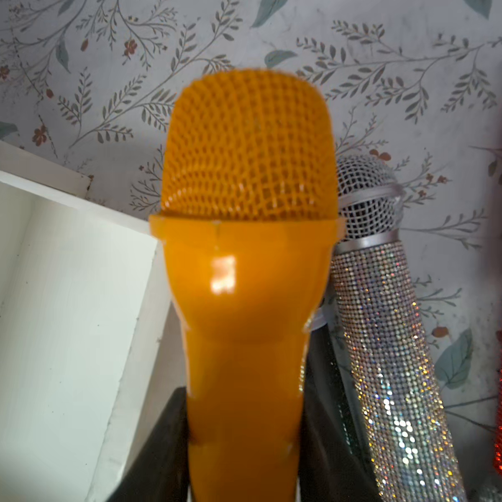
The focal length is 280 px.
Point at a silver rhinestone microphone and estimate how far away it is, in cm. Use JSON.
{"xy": [416, 466], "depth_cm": 13.1}
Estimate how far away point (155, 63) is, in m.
0.227
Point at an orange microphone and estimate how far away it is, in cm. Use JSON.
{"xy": [245, 225], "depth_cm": 5.7}
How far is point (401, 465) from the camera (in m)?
0.133
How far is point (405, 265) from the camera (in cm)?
14.0
